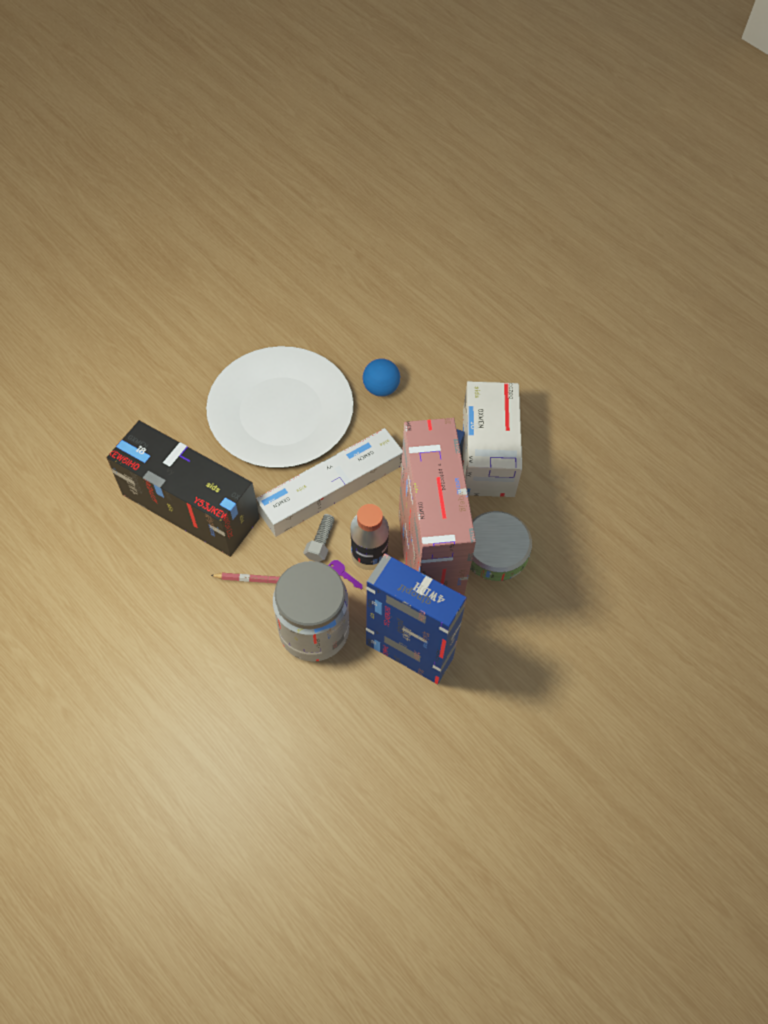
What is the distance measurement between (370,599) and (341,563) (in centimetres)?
18.1

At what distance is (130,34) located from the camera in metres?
1.740

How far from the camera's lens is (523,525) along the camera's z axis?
124.9cm

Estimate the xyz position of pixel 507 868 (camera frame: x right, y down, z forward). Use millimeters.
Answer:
(134, 387, 1086)

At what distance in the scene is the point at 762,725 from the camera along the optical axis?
116.7cm

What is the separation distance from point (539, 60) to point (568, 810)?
4.168 ft

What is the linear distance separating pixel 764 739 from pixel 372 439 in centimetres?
59.9

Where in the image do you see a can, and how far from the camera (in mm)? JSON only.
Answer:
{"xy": [500, 546], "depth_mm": 1234}

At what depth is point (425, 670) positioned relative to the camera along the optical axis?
116.6 cm

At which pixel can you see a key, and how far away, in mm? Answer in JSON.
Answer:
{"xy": [344, 574], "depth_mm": 1248}

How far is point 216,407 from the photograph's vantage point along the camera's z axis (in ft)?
4.428

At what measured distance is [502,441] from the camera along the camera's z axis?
4.148 ft

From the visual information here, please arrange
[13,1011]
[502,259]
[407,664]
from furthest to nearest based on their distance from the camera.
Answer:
[502,259] > [407,664] > [13,1011]

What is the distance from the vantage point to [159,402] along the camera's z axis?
4.496 feet

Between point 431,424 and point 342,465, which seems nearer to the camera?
point 431,424

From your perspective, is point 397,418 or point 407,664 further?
point 397,418

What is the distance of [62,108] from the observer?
1.647m

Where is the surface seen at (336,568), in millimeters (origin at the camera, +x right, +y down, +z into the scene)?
(-59, 71, 1251)

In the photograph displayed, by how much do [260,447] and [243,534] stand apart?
0.439ft
